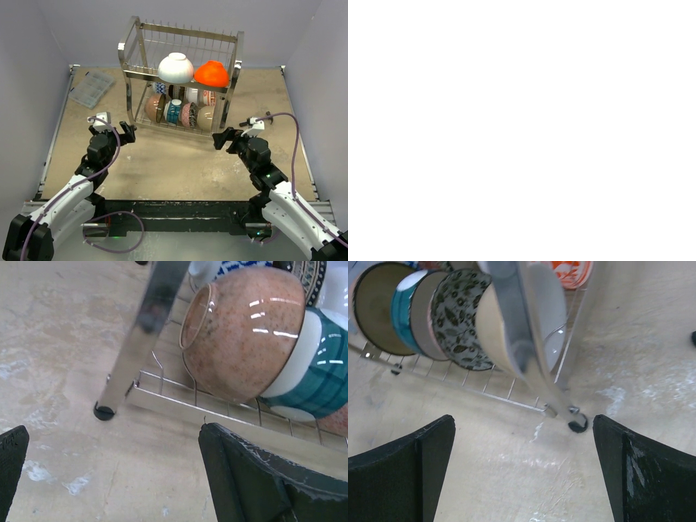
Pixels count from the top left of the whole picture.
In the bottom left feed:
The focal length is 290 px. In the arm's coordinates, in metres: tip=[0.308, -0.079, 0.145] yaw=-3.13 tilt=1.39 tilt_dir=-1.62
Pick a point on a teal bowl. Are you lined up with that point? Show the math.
Teal bowl: at (333, 369)
Spot straight below the gripper: (82, 484)
Error right in the picture ≈ 0.187 m
Error up in the picture ≈ 0.078 m
Picture right, in the arm's axes = (cos(yaw), sin(yaw)) = (cos(-3.13), sin(-3.13)) = (-1.000, -0.012)
Picture up, in the arm's axes = (-sin(yaw), cos(yaw)) = (0.012, -1.000)
Move = error right × picture right + error up × picture up = 0.187 × (-1.000, -0.012) + 0.078 × (0.012, -1.000) = (-0.186, -0.080) m
New position = tip + move = (0.308, -0.079) + (-0.186, -0.080) = (0.122, -0.159) m
Length of the move = √((-0.186)² + (-0.080)²) = 0.202 m
Lined up (within 0.02 m)? 0.202 ≥ 0.02, so no
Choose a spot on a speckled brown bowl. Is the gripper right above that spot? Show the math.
Speckled brown bowl: at (246, 332)
Spot straight below the gripper: (82, 484)
Error right in the picture ≈ 0.097 m
Error up in the picture ≈ 0.089 m
Picture right, in the arm's axes = (cos(yaw), sin(yaw)) = (cos(-3.13), sin(-3.13)) = (-1.000, -0.012)
Picture up, in the arm's axes = (-sin(yaw), cos(yaw)) = (0.012, -1.000)
Move = error right × picture right + error up × picture up = 0.097 × (-1.000, -0.012) + 0.089 × (0.012, -1.000) = (-0.096, -0.090) m
New position = tip + move = (0.308, -0.079) + (-0.096, -0.090) = (0.212, -0.169) m
Length of the move = √((-0.096)² + (-0.090)²) = 0.132 m
Lined up (within 0.02 m)? 0.132 ≥ 0.02, so no
